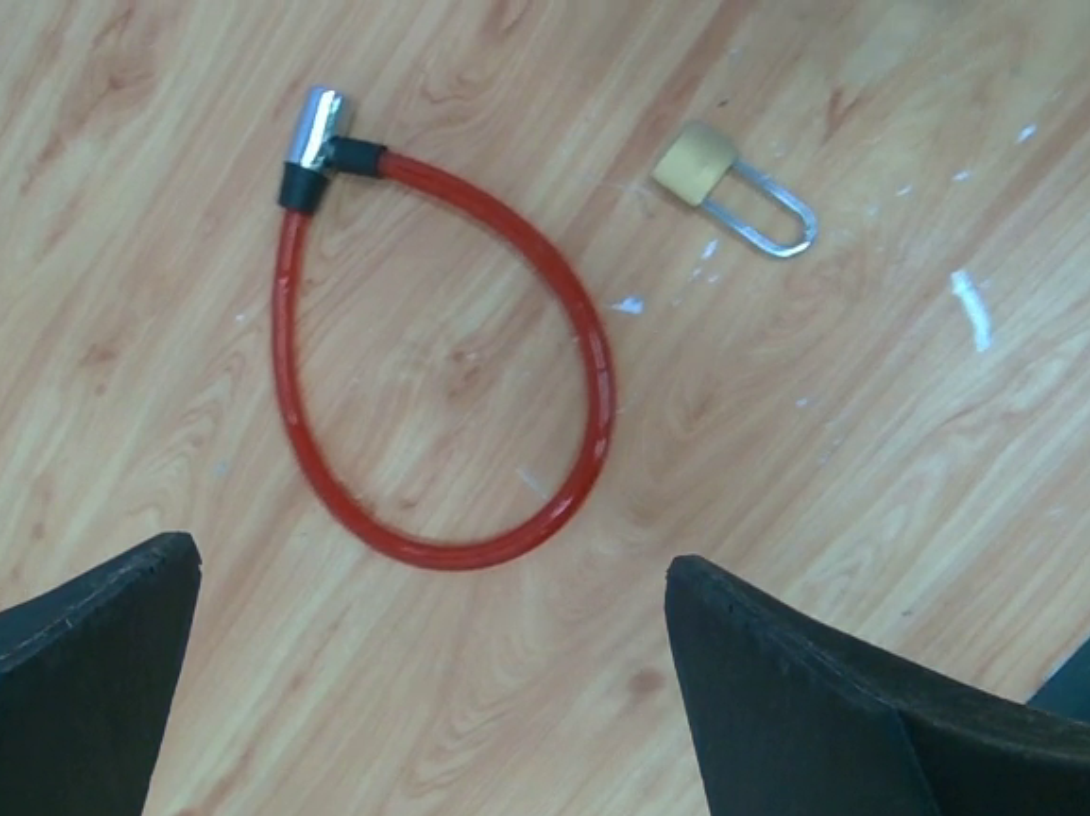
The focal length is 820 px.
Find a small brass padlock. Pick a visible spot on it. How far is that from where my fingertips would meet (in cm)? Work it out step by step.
Where the fingertips would meet: pixel (428, 563), depth ≈ 14.9 cm
Small brass padlock: pixel (698, 161), depth ≈ 35.1 cm
Forward = object depth − fingertip depth = 35.1 − 14.9 = 20.2 cm
Right of the fingertips ≈ 11.6 cm
Down from the fingertips ≈ -14.8 cm
Distance = √(forward² + right² + down²) = √(20.2² + 11.6² + (-14.8)²) = 27.6 cm
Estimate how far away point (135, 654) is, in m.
0.120
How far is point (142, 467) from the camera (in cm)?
46.8
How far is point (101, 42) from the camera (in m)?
0.476
